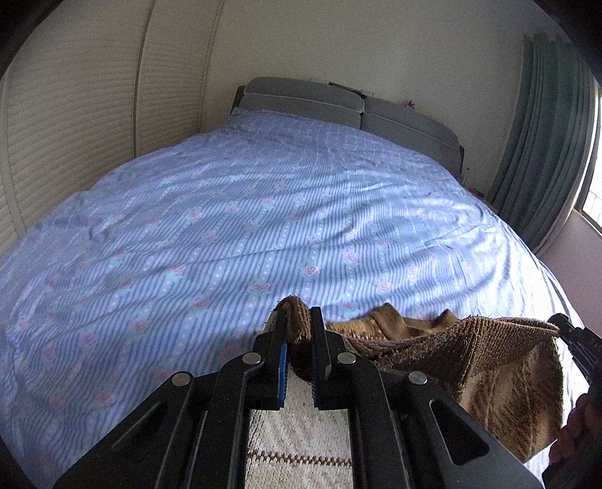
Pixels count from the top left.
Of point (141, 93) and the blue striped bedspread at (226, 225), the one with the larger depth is point (141, 93).
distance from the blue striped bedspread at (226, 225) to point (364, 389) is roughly 322 mm
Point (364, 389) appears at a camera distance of 61 mm.
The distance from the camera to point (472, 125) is 1443 mm.
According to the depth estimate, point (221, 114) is 1695 mm from the camera.
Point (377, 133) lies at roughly 1415 mm from the camera.
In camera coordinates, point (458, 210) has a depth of 685 mm.
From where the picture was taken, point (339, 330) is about 217 mm away.
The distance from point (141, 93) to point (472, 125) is 2656 mm.
